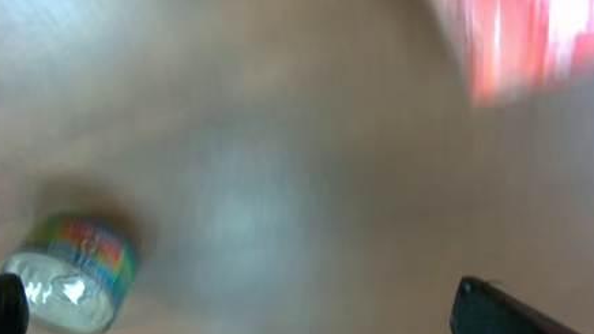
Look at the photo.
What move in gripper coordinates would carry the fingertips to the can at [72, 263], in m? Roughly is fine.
0.09 left, then 0.10 down, then 0.12 forward
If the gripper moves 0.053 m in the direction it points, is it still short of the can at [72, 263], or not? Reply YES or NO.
YES
